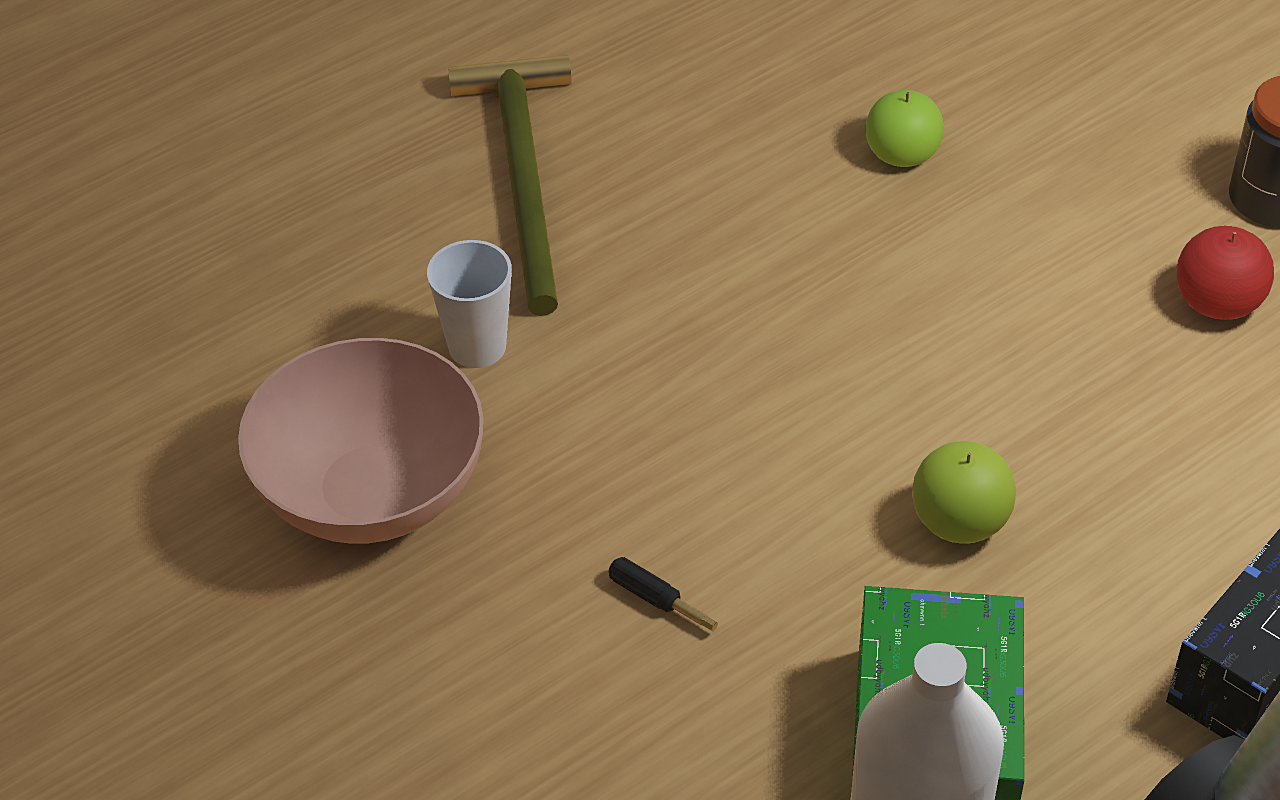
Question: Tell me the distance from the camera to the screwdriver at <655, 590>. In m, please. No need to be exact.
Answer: 1.8 metres.

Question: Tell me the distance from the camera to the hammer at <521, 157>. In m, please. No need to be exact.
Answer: 2.1 metres.

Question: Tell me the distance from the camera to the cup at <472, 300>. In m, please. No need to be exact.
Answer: 1.9 metres.

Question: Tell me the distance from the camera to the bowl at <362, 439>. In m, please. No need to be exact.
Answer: 1.9 metres.

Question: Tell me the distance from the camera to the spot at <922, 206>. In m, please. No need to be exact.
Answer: 2.0 metres.

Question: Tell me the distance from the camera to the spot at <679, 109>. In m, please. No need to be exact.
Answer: 2.1 metres.

